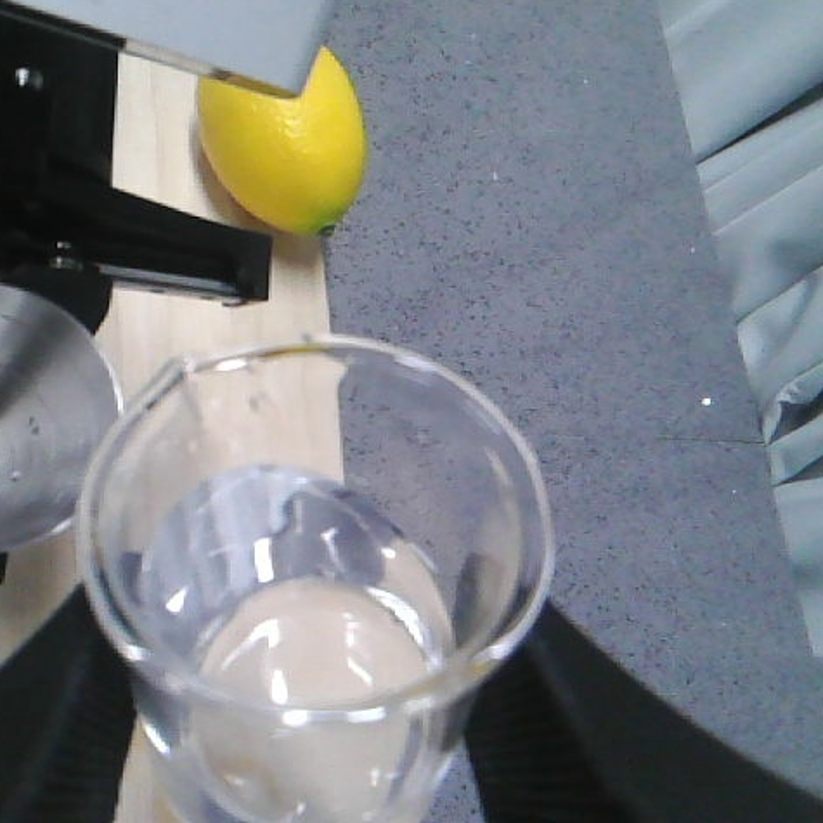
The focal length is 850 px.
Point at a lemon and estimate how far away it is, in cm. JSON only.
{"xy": [290, 156], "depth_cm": 32.3}
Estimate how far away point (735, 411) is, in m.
0.55
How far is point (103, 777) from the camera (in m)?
0.07
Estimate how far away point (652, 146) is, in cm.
58.6
